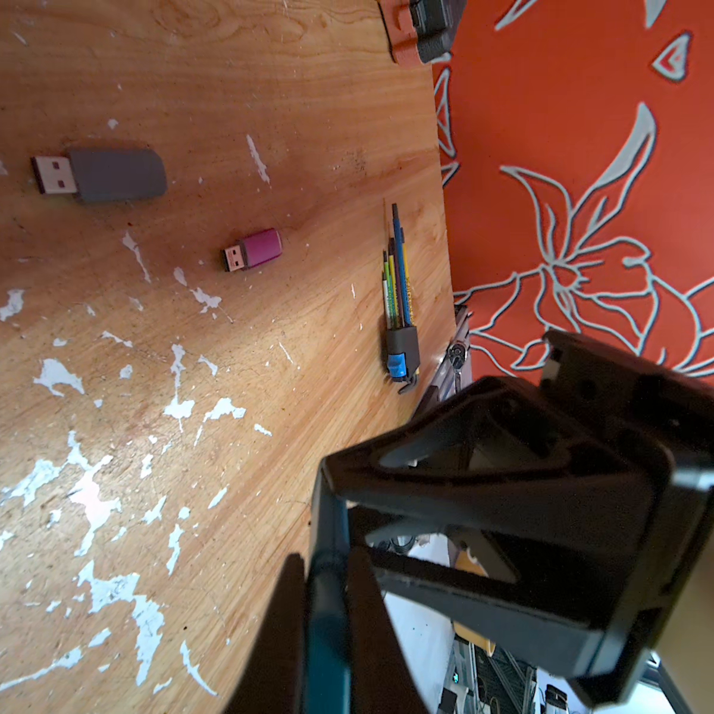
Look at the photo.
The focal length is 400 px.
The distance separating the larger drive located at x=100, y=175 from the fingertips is 6.1 in.
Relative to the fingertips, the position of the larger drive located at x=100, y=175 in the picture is higher.
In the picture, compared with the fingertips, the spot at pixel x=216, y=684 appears lower.
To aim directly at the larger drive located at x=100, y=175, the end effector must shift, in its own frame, up.
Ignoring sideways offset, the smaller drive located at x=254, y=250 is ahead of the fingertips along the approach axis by 6.6 in.
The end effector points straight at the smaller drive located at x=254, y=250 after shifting 1.6 in to the left and 1.2 in up.
